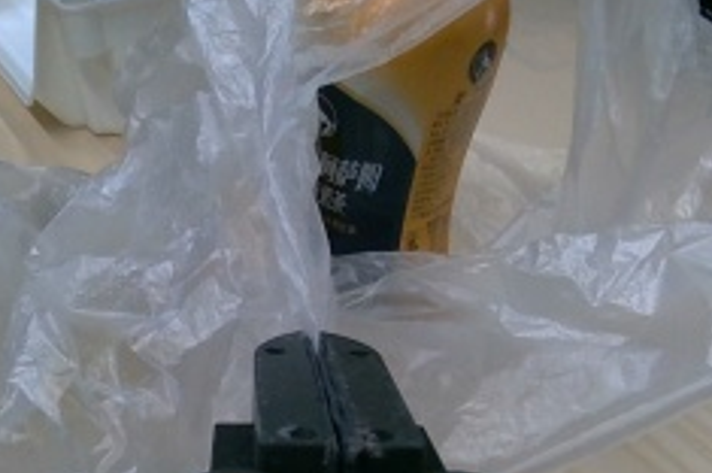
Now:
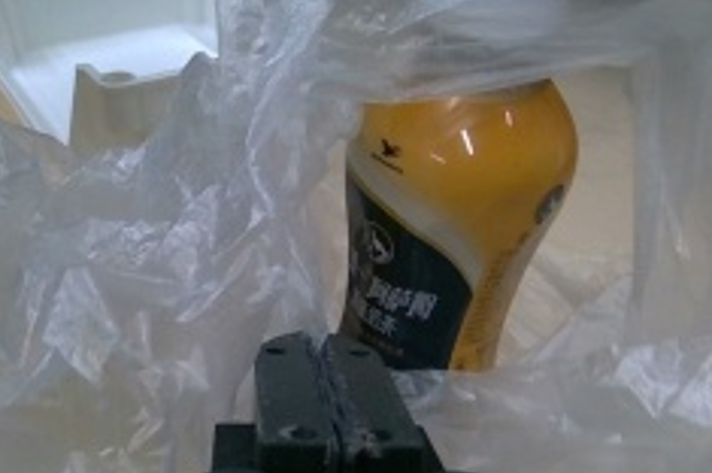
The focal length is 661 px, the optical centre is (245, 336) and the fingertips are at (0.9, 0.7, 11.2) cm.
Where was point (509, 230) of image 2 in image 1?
[445, 89]
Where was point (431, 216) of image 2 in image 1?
[369, 80]
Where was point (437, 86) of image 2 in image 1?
out of view
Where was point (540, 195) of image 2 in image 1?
[472, 52]
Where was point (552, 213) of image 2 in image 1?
[488, 73]
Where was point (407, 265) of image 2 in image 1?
[351, 134]
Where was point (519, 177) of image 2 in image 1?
[451, 35]
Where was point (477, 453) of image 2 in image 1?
[421, 345]
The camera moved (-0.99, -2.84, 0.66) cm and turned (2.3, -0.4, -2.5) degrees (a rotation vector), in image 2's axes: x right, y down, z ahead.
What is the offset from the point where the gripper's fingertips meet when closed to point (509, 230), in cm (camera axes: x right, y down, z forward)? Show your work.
Match in image 1: (445, 89)
Lens distortion: small
Corrected for the turn = (445, 89) rotated by (-2.3, 0.4, 2.5) degrees = (457, 127)
Parallax in y = 127 - 230 = -103 px
Pixels from centre = 127 - 336 = -209 px
Depth = (focal length × move down - pixels from centre × move ahead) / parallax = (661 × (-2.84) - (-209) × 0.66) / (-103) = (-1877.24 - (-137.94)) / (-103) = -1739.3 / (-103) = 16.9 cm
Right of the camera = (x - centre x) × depth / focal length = (509 - 245) × 16.9 / 661 = 6.7 cm
Down from the camera = (y - centre y) × depth / focal length = (230 - 336) × 16.9 / 661 = -2.7 cm
Offset = (right, down, depth) - fingertips = (6.7, -2.7, 16.9) - (0.9, 0.7, 11.2) = (5.8, -3.4, 5.7) cm
Between the fingers? no
